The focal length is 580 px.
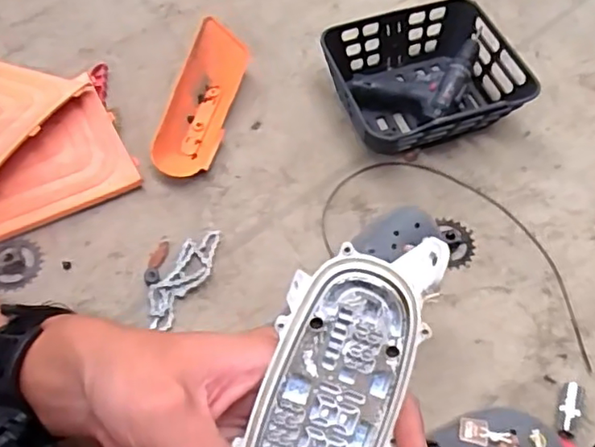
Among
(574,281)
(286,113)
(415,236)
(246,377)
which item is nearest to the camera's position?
(246,377)

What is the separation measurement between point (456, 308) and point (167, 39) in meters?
0.736

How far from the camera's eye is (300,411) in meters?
0.235

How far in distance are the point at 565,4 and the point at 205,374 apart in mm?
1297

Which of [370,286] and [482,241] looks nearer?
[370,286]

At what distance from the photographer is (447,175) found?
1020mm

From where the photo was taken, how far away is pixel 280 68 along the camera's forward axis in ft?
3.681

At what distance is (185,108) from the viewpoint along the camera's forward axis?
3.441 feet

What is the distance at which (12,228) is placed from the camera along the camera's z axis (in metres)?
0.927

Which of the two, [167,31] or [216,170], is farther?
[167,31]

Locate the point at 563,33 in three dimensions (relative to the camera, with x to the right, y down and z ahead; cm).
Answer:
(55.5, -39.9, 119.5)

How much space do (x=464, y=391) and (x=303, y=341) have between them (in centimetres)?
68.3

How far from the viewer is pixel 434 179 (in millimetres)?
1008

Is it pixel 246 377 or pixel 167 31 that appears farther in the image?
pixel 167 31

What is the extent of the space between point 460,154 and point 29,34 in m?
0.868

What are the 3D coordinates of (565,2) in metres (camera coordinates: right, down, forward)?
(0.586, -0.484, 1.243)

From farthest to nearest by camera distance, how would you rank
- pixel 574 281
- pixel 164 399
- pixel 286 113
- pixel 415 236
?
pixel 286 113 → pixel 574 281 → pixel 415 236 → pixel 164 399

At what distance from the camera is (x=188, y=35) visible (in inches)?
43.96

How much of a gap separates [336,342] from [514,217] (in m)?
0.825

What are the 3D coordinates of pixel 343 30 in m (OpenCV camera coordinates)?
(0.084, -0.355, 1.036)

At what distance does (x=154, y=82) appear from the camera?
1.081m

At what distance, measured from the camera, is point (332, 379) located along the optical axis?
23.2 centimetres

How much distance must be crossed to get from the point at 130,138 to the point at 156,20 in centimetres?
33.4
